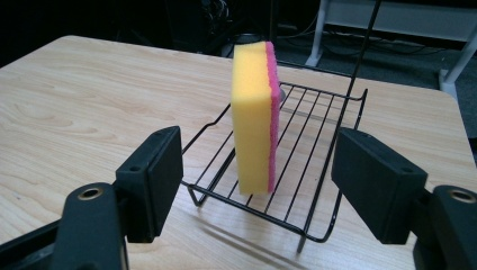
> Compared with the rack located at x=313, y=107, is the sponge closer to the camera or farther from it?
closer
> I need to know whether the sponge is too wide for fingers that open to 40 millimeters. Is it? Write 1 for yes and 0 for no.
0
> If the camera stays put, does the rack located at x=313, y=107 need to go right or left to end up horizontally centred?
left
